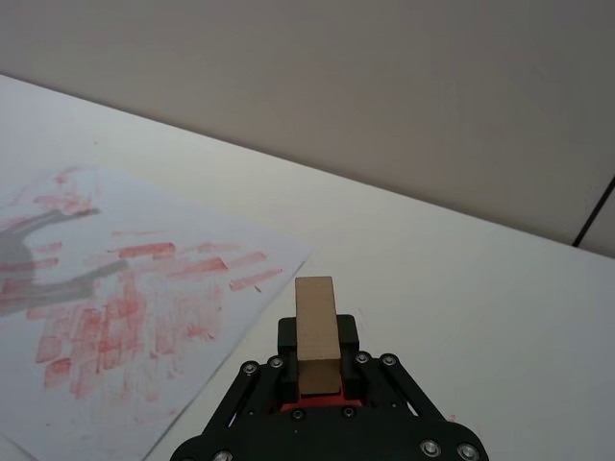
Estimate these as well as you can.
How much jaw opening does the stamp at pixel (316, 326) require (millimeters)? 17 mm
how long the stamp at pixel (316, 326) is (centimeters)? 4.9 cm
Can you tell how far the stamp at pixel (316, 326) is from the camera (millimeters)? 156 mm
